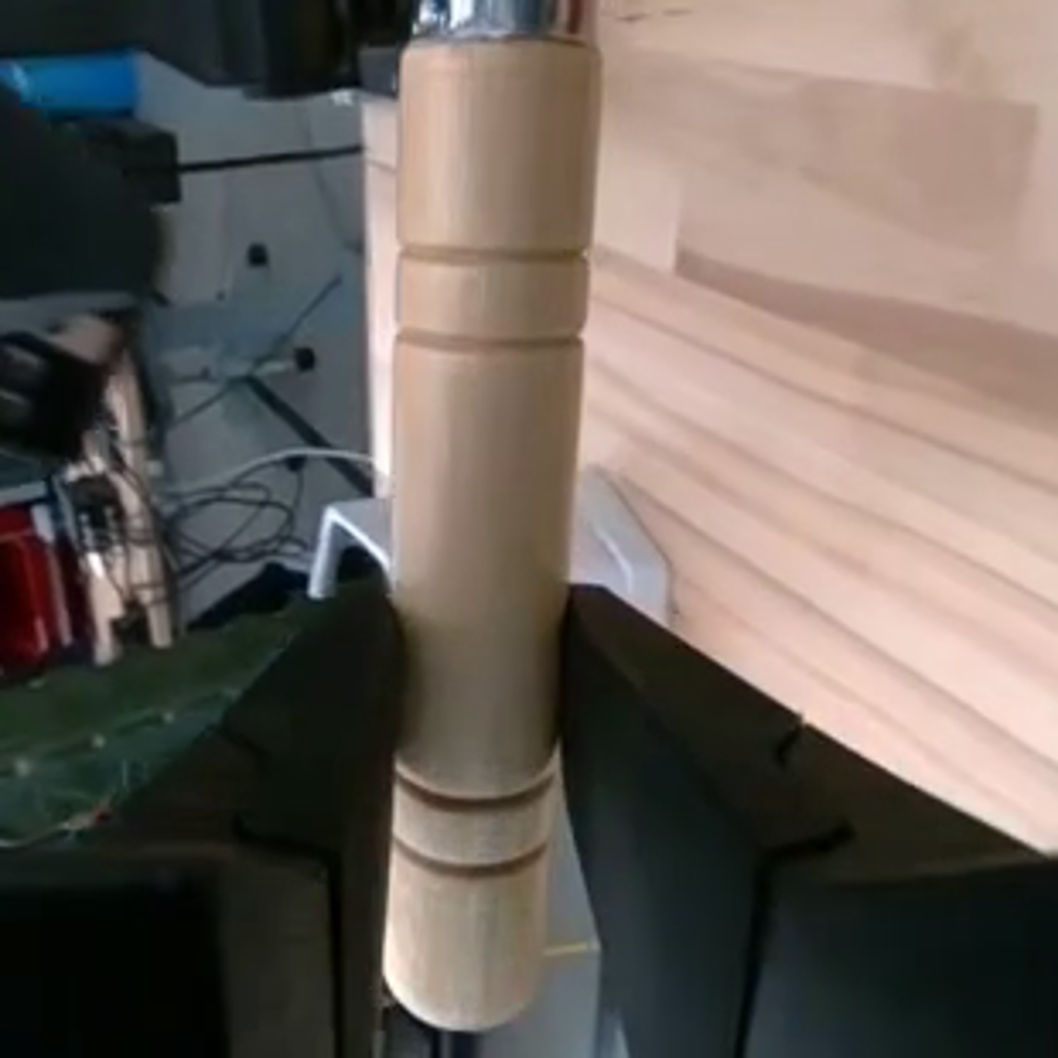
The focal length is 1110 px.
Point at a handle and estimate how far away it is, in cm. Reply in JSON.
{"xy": [499, 97], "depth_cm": 8.6}
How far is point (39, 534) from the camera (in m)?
5.068
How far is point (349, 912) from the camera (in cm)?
6.8
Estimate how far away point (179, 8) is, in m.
0.481
